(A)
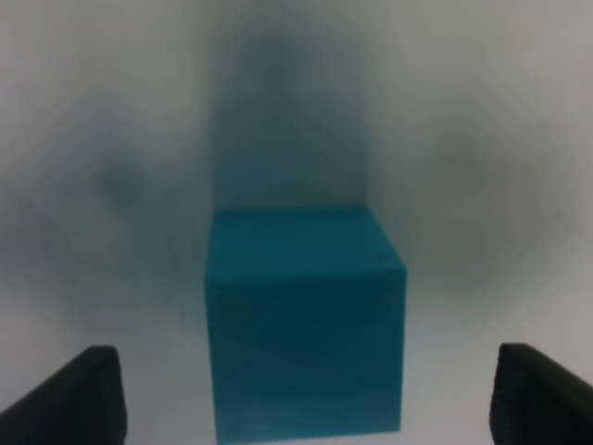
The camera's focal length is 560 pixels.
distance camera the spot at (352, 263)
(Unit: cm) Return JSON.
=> {"result_cm": 11.1}
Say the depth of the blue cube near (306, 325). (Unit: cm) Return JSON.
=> {"result_cm": 11.1}
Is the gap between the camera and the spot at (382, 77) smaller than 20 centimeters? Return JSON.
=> {"result": true}
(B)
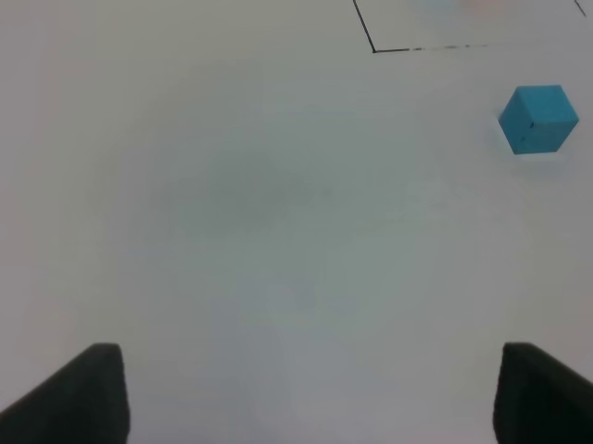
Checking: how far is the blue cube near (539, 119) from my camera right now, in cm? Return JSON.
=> {"result_cm": 40.1}
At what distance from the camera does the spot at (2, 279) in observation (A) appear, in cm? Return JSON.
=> {"result_cm": 14.0}
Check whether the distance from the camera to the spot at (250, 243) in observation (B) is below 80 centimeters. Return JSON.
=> {"result": true}
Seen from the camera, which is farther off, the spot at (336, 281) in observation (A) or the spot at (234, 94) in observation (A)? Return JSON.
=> {"result": "spot at (234, 94) in observation (A)"}
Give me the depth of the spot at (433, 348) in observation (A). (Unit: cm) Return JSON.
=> {"result_cm": 15.7}
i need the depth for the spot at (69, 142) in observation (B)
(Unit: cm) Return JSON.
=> {"result_cm": 40.5}
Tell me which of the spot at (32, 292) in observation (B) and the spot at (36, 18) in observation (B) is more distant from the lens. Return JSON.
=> {"result": "spot at (36, 18) in observation (B)"}
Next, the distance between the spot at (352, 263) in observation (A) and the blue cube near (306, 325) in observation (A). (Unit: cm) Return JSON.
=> {"result_cm": 1.5}
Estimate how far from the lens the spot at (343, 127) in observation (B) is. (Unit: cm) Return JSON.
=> {"result_cm": 43.4}
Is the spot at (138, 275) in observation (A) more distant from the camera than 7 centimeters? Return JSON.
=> {"result": true}
